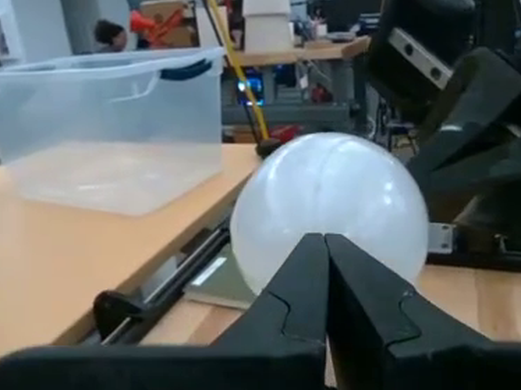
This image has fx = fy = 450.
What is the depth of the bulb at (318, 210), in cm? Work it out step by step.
Real span ~ 6.0 cm
Endpoints: (232, 217), (424, 203)
Apparent span = sqrt((424 - 232)**2 + (217 - 203)**2) = 193 px
Distance from the camera = focal length * real span / apparent span = 450 * 6.0 / 193 = 14.0 cm
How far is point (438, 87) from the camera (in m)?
0.22
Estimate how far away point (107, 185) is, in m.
0.80
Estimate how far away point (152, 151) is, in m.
0.80
